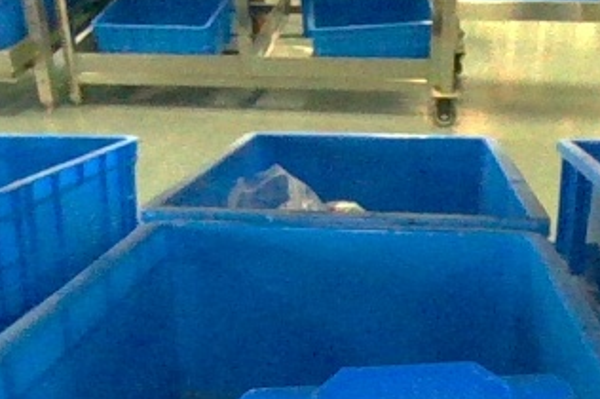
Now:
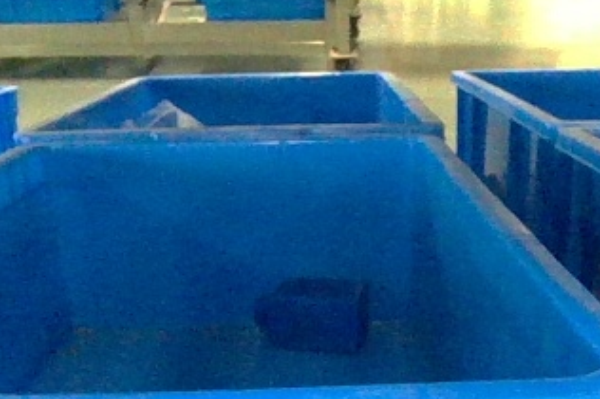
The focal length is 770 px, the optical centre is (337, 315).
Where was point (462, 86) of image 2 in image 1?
[567, 158]
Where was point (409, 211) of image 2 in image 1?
[510, 305]
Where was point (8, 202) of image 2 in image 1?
[135, 281]
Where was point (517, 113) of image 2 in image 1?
out of view
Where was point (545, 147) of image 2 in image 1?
out of view
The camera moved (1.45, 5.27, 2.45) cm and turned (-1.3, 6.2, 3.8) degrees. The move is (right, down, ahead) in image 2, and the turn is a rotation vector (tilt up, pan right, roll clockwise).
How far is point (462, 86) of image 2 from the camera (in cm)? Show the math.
In image 1: (567, 158)
Lens distortion: small
With the camera's turn undone = (567, 158) rotated by (1.3, -6.2, -3.8) degrees = (469, 132)
Shift in y = 132 − 86 = 46 px
Pixels from centre = 132 − 315 = -183 px
Depth = (focal length × move down − pixels from centre × move ahead) ÷ shift = (770 × 5.27 − (-183) × 2.45) ÷ 46 = (4057.9 − (-448.35)) ÷ 46 = 4506.25 ÷ 46 = 98.0 cm
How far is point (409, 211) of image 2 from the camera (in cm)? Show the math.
In image 1: (510, 305)
Lens distortion: small
With the camera's turn undone = (510, 305) rotated by (1.3, -6.2, -3.8) degrees = (423, 279)
Shift in y = 279 − 211 = 68 px
Pixels from centre = 279 − 315 = -36 px
Depth = (focal length × move down − pixels from centre × move ahead) ÷ shift = (770 × 5.27 − (-36) × 2.45) ÷ 68 = (4057.9 − (-88.2)) ÷ 68 = 4146.1 ÷ 68 = 61.0 cm
